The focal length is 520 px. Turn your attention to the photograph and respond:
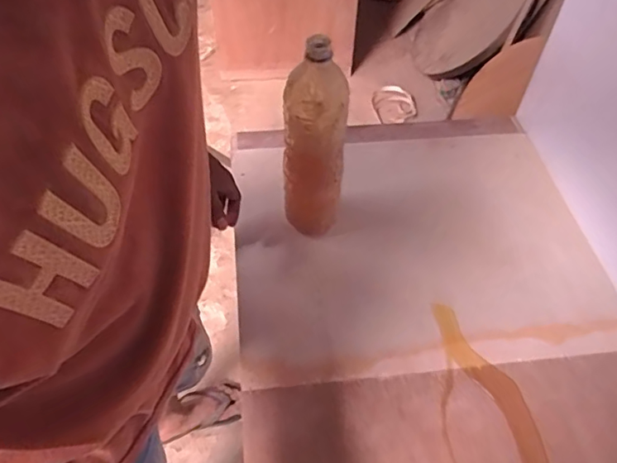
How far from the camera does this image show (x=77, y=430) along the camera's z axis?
383 millimetres

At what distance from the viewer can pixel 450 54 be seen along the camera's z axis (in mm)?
2069

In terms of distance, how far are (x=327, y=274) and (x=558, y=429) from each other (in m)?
0.353

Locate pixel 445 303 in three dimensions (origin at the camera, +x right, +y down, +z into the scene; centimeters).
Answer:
(19.5, 10.3, 74.5)

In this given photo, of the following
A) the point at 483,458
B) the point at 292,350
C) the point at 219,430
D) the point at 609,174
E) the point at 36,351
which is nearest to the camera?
the point at 36,351

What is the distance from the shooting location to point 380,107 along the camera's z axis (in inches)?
81.90

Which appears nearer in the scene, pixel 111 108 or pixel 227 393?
pixel 111 108

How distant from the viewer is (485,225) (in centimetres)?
83.1

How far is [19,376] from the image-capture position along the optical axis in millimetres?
244

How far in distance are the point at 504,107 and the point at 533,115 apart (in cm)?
84.5

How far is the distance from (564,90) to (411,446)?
0.652 metres

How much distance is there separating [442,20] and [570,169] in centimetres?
153.4

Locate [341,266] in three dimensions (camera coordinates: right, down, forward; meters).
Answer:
(0.050, 0.052, 0.776)

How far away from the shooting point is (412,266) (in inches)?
31.01

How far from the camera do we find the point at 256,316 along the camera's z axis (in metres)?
0.728

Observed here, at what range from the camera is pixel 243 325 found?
2.370 feet

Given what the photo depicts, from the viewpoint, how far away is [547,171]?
90.2 cm

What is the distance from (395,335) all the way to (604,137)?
45.3cm

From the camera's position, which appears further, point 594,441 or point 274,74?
point 274,74

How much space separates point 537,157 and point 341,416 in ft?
1.910

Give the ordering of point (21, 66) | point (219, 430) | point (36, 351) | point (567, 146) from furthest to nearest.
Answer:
point (219, 430)
point (567, 146)
point (36, 351)
point (21, 66)

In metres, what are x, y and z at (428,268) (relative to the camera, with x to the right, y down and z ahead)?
(0.182, 0.056, 0.788)

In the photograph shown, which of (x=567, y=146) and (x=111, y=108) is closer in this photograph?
(x=111, y=108)
